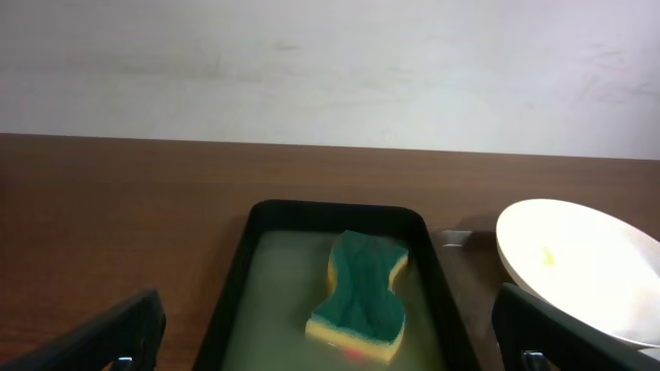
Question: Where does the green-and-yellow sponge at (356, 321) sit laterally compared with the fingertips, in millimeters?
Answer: right by 20 millimeters

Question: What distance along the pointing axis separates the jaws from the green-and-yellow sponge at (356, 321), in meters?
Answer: 0.12 meters

